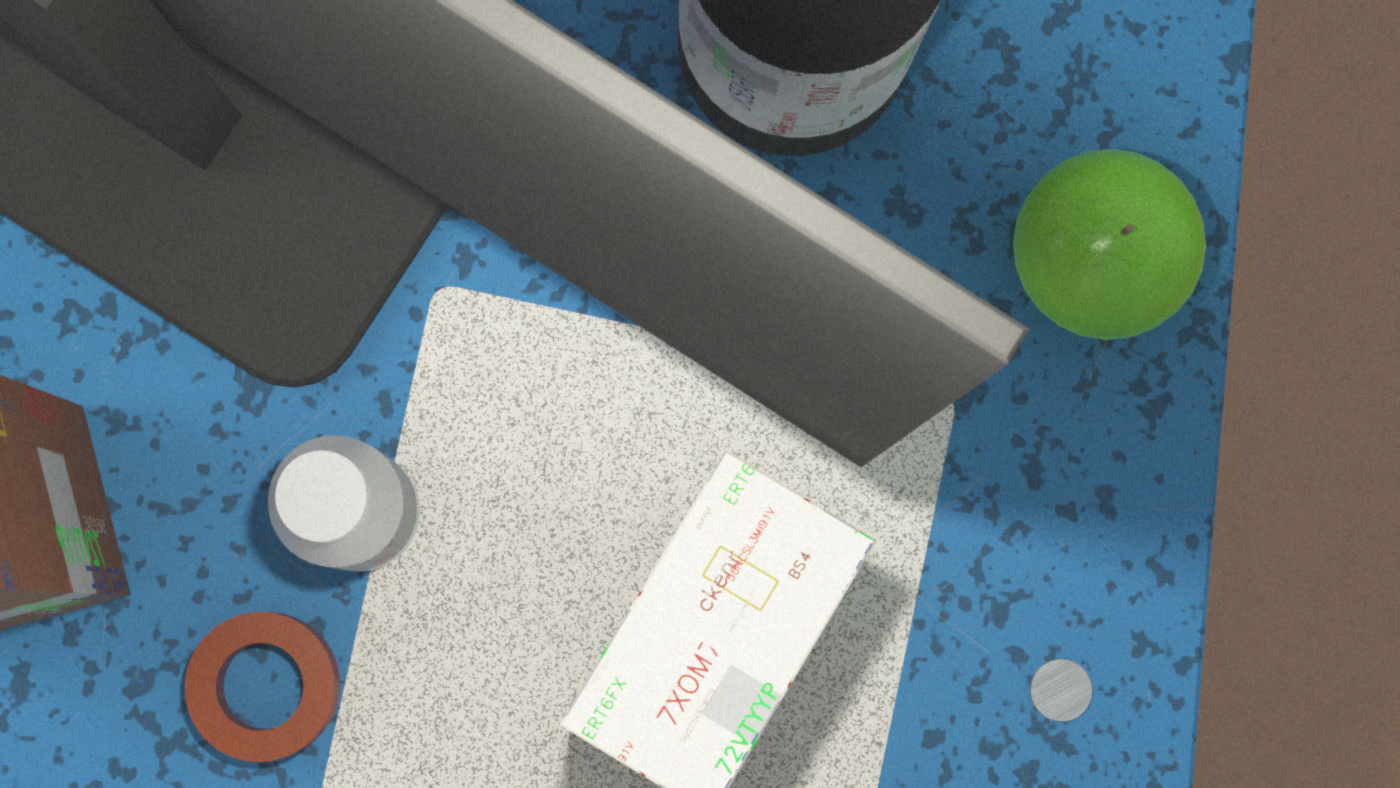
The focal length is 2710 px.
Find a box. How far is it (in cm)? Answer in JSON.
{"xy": [718, 630], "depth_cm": 85.4}
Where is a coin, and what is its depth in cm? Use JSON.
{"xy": [1061, 690], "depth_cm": 101.3}
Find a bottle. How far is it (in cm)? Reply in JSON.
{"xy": [343, 504], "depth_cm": 89.3}
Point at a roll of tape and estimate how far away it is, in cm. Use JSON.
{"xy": [215, 704], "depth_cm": 98.9}
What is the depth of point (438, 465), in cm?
101.7
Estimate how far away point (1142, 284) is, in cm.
96.8
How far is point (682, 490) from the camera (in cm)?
101.8
